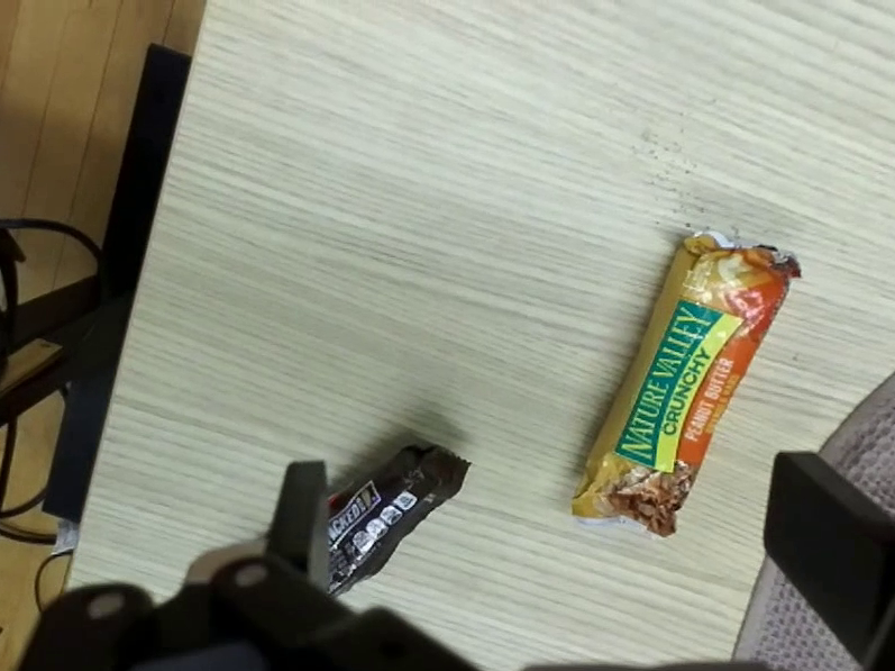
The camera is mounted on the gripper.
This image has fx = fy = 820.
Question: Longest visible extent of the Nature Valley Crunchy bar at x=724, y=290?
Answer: 12.0cm.

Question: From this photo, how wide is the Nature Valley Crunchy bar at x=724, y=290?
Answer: 3.8cm.

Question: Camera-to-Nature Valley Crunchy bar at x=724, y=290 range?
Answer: 30.7cm.

